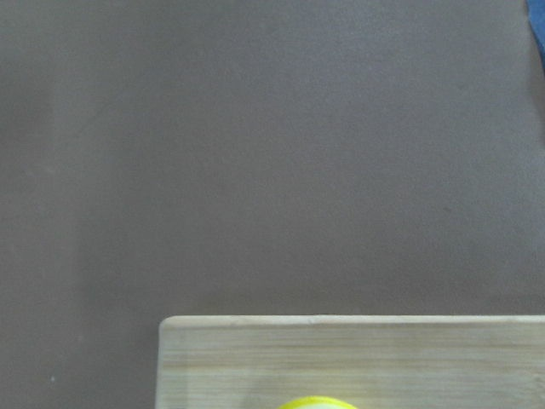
Query: How far is the point at (419,161) from me, looking through this camera? No need to be exact.
Result: about 195 millimetres
Query: Quick one: depth of the point at (140,23)? No need to be exact.
Result: about 220 millimetres
Query: I need the actual distance from the point at (140,23) to the point at (208,241), not the on-screen one. No need to be exact.
Result: about 129 millimetres
Query: How far is the point at (208,241) from me, looking through this camera? No need to be exact.
Result: about 195 millimetres
